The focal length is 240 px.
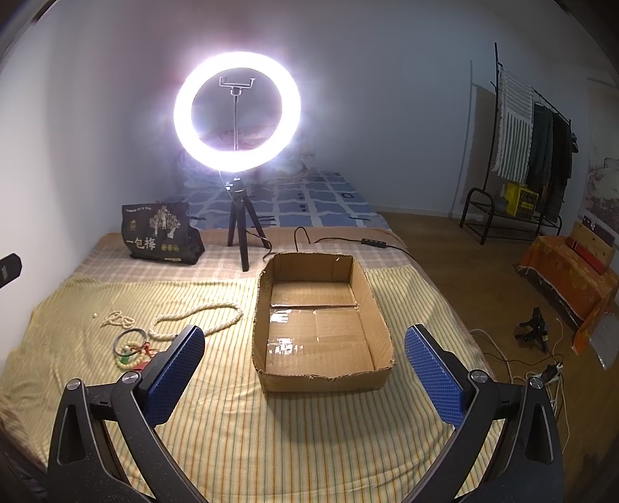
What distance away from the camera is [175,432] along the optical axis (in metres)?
0.200

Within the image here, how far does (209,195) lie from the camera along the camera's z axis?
1045mm

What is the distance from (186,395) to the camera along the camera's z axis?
25.0cm

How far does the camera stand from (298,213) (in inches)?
34.14

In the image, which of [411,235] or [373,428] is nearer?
[373,428]

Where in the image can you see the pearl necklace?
(194,321)

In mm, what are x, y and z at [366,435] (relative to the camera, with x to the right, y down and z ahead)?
(73, 211, 217)

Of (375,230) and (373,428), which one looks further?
(375,230)

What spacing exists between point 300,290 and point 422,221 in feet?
5.461

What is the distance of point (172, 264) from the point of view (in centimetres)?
51.3

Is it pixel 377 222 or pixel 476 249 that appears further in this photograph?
pixel 476 249

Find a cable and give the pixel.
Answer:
(348,240)

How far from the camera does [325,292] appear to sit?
0.443 m

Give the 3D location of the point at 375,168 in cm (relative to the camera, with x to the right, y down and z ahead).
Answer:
(54.8, -68.4, 168.8)

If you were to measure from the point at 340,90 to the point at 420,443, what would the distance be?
5.991ft

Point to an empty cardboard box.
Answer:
(271, 306)

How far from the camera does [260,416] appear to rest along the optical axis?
0.239 metres

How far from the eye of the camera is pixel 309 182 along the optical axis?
1.295 m

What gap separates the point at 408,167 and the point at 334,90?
2.739 ft

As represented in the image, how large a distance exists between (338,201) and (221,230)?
54.8cm
